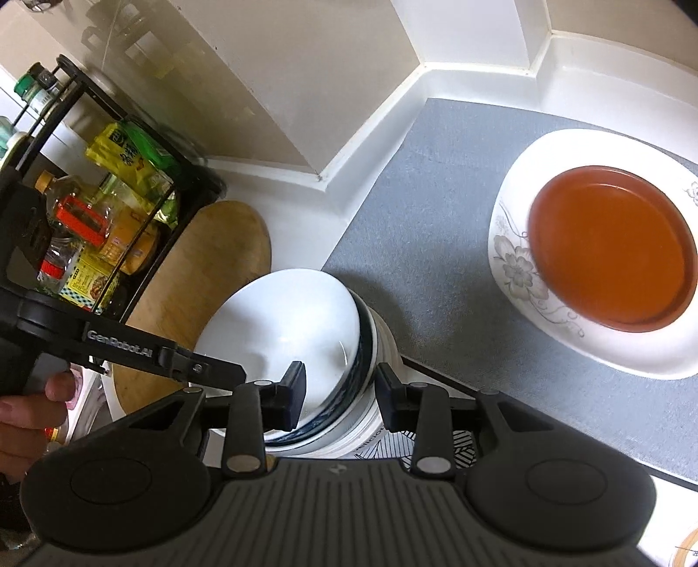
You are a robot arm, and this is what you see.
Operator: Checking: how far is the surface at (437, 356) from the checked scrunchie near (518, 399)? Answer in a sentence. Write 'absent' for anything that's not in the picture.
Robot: absent
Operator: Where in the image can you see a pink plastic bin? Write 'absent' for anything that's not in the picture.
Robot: absent
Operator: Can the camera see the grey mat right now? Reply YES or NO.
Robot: YES
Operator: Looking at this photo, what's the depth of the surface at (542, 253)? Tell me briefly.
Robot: Close to 0.205 m.
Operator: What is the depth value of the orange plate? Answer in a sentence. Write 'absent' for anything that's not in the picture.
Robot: The camera is 0.184 m from the orange plate.
